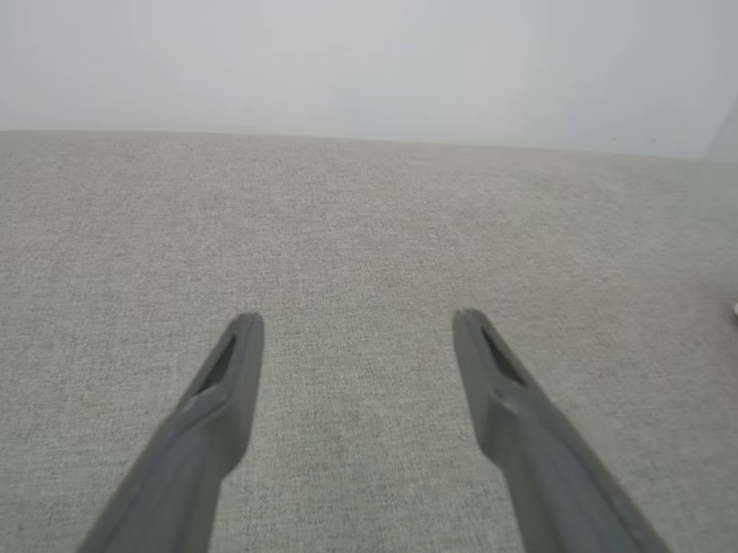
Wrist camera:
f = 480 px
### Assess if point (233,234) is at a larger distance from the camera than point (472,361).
yes

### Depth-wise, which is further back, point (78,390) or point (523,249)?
point (523,249)

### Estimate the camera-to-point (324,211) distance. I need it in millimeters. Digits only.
304

